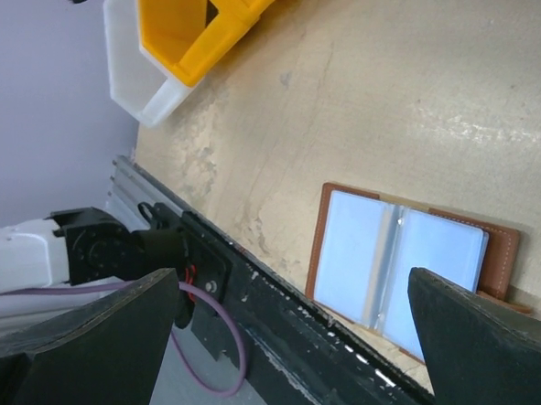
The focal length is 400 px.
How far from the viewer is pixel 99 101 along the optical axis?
672 millimetres

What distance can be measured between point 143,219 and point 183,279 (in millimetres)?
168

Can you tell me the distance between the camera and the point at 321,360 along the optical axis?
0.335 meters

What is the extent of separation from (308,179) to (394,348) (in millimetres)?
158

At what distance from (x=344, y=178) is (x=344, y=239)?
0.050 meters

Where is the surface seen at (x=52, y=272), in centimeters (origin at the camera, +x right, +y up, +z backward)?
(-20.9, -6.8, -39.3)

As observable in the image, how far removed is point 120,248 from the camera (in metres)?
0.423

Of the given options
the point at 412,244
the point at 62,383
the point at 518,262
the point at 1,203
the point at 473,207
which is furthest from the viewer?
the point at 1,203

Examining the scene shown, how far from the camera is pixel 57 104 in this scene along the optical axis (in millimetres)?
637

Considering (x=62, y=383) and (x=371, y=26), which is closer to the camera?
(x=62, y=383)

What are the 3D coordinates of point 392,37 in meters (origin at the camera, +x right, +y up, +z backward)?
(0.090, 0.122, -0.290)

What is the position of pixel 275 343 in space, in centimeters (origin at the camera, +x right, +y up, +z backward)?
(0.6, -13.6, -38.2)

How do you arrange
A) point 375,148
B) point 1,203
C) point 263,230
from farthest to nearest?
point 1,203 → point 263,230 → point 375,148

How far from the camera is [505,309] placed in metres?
0.094

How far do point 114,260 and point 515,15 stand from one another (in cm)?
40.1

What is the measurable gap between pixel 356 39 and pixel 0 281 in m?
0.378

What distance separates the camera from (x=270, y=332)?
38.9cm

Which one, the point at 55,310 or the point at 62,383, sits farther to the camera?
the point at 55,310

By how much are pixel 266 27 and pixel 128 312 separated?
1.196ft

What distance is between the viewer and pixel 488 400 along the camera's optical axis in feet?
0.268

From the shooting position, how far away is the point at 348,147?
0.321 metres

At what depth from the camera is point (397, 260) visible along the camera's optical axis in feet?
0.893

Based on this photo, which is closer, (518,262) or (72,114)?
(518,262)
